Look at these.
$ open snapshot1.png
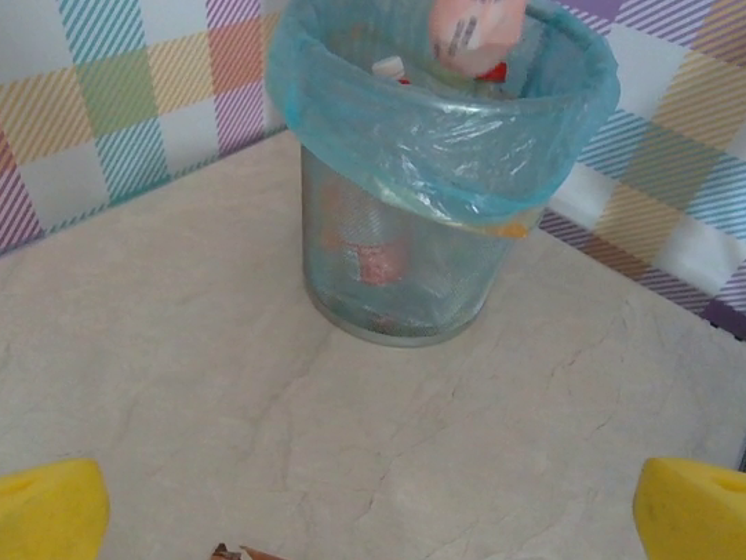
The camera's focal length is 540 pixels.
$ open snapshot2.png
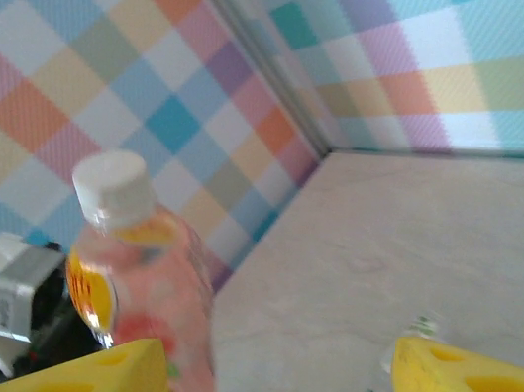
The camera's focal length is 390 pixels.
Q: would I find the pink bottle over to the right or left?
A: Left.
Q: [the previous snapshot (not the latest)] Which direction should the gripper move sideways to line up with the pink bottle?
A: Right.
